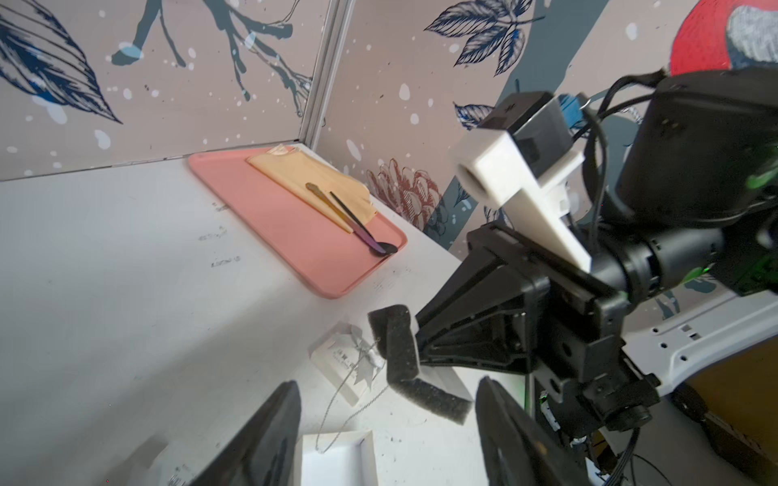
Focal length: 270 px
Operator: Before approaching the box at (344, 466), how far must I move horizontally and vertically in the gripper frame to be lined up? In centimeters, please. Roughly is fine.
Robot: Left by 4 cm and down by 23 cm.
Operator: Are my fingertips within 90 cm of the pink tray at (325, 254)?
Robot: Yes.
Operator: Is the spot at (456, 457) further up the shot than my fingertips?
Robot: No.
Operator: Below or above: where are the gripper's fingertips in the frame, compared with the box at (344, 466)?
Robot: Above.
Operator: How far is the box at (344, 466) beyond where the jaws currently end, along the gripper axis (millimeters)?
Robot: 84 mm.
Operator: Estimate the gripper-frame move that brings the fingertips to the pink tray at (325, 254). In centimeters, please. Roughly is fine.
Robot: Left by 11 cm, down by 15 cm and forward by 35 cm.
